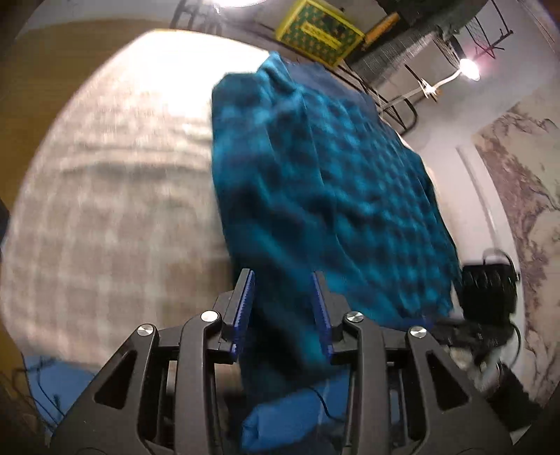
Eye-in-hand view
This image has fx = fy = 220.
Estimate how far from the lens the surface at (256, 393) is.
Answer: 15.2 cm
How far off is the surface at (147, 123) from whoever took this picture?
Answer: 21.1 cm
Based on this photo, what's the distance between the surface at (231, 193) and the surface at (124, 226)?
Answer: 11.4 cm
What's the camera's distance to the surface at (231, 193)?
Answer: 21.4 cm
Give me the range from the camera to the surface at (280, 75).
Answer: 34.7 cm
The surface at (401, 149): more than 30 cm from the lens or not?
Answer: Yes
